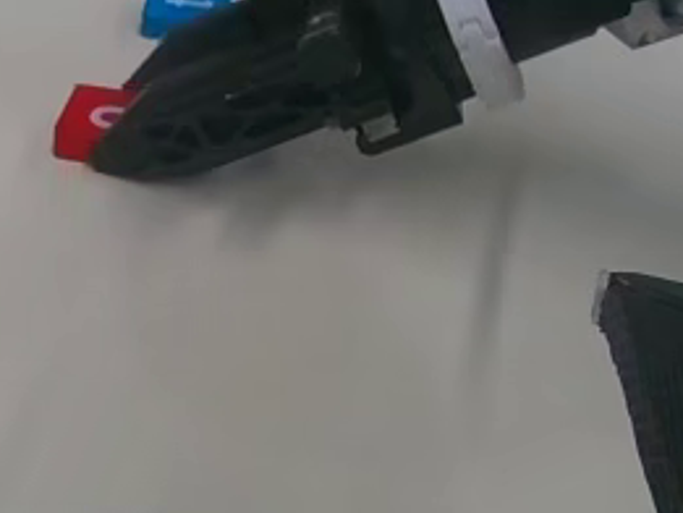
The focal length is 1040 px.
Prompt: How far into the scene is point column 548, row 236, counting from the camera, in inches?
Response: 11.8 in

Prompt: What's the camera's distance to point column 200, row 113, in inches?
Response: 10.6 in

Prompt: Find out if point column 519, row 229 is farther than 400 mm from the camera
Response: No

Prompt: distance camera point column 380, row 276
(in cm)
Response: 27.3 cm

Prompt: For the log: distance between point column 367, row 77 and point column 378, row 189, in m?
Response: 0.052 m

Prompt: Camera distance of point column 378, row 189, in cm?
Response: 30.4 cm

